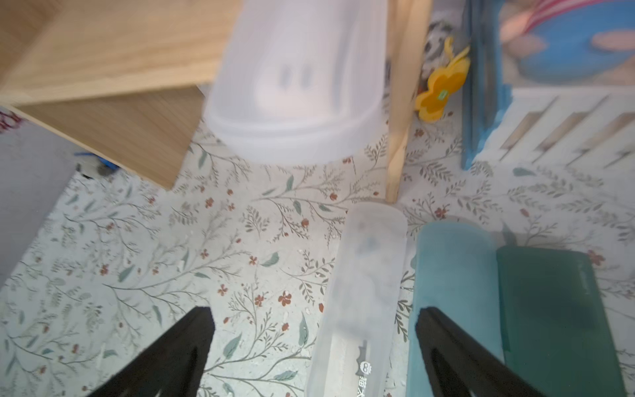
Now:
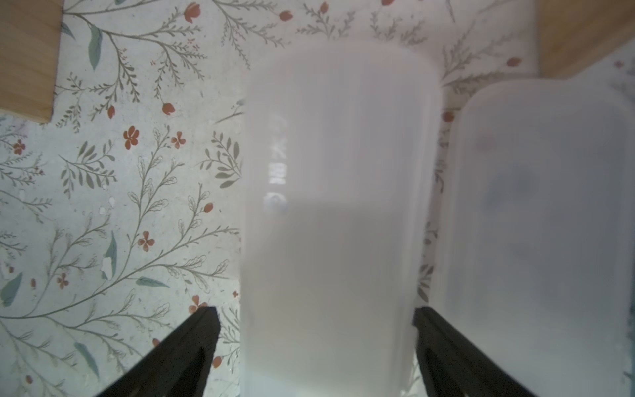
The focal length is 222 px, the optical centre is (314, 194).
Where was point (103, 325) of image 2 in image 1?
[171, 296]
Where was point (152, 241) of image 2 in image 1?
[207, 254]
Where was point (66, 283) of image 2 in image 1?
[157, 272]
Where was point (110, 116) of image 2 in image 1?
[201, 191]
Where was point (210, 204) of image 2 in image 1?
[239, 239]
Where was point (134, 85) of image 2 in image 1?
[216, 179]
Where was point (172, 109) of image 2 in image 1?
[231, 192]
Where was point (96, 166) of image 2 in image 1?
[188, 214]
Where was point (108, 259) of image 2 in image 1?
[182, 261]
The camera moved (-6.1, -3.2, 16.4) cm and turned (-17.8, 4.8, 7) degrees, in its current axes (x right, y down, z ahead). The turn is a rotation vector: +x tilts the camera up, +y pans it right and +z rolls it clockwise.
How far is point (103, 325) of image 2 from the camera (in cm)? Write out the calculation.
Same point in image 1: (171, 296)
Lens distortion: small, but non-square pixels can throw off triangulation
Depth by eye ~ 17.2 cm
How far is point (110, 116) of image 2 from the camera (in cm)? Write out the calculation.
Same point in image 1: (201, 191)
Lens distortion: small
With the camera's turn undone = (201, 191) rotated by (17.8, -4.8, -7) degrees = (167, 134)
Shift in x = 167 - 110 = 57 px
Pixels from centre = 167 - 314 = -147 px
Depth = (focal length * move right - pixels from centre * move ahead) / shift = (222 * (-6.1) - (-147) * 16.4) / 57 = (-1354.2 - (-2410.8)) / 57 = 1056.6 / 57 = 18.5 cm
